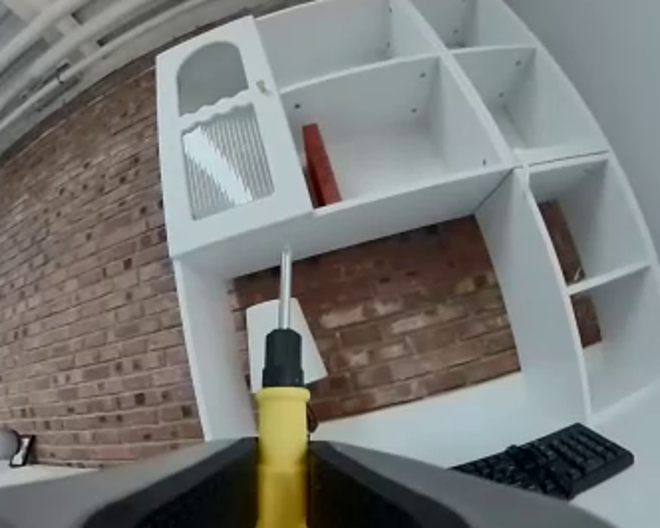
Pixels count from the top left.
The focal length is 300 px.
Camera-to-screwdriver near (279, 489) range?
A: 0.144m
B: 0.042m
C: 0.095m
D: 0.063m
C

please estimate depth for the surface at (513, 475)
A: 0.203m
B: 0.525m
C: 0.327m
C

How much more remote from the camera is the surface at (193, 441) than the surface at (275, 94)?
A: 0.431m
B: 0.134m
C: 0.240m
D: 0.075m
B

